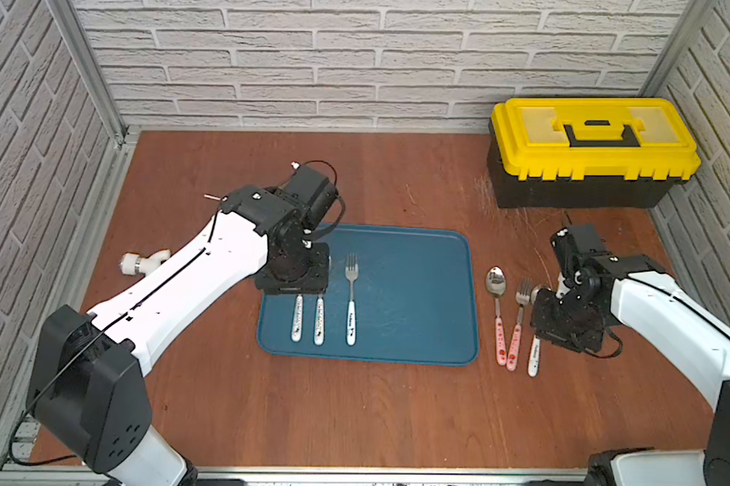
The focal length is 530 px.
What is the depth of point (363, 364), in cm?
89.3
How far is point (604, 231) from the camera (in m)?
1.060
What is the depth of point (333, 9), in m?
1.032
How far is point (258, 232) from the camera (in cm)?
55.8
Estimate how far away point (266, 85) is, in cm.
117.0
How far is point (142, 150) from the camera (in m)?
1.210
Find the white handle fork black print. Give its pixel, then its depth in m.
(351, 269), 0.996 m
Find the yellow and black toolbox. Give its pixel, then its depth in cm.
(543, 153), 97.7 cm
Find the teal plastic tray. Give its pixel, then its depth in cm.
(415, 287), 97.8 cm
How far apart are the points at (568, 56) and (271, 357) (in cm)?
84.4
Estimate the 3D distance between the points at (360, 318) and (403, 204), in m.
0.281
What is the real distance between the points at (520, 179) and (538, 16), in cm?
32.9
